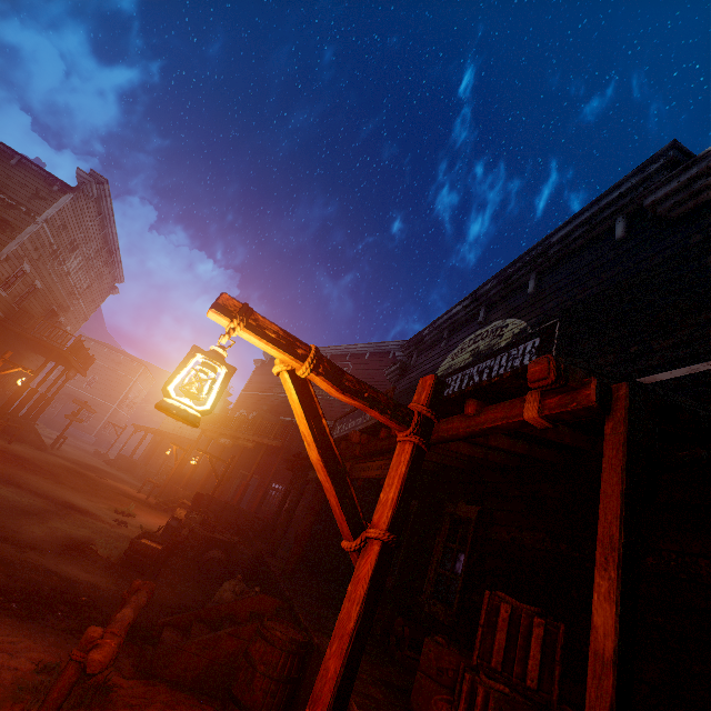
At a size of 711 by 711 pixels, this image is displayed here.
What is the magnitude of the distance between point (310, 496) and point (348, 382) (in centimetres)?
1788

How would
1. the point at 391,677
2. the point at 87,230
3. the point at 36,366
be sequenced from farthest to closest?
1. the point at 36,366
2. the point at 87,230
3. the point at 391,677

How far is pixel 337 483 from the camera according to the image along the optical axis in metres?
2.21

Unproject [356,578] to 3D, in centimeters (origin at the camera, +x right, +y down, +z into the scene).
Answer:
(0, 131, 209)

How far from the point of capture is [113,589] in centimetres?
610

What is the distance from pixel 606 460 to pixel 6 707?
503cm

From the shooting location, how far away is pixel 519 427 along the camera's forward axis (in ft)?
9.54

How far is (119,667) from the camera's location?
4.10 metres

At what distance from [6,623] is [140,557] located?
3.78 metres

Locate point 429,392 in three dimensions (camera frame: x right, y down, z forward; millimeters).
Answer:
(529, 266, 2545)

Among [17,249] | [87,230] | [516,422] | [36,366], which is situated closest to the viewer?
[516,422]

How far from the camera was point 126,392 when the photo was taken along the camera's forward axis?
150 ft

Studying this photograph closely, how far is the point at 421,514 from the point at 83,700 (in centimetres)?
556

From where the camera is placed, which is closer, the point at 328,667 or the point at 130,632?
the point at 328,667

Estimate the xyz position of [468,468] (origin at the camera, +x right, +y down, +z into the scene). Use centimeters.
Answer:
(203, 203, 640)

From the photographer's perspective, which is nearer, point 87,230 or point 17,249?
point 17,249

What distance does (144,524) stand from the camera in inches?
480

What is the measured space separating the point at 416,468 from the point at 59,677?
2.92 m

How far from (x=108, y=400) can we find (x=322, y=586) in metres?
47.1

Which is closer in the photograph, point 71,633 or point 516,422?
point 516,422

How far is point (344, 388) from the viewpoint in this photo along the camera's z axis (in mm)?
2244

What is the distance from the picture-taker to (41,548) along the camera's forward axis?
21.2 feet

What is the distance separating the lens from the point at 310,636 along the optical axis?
447cm
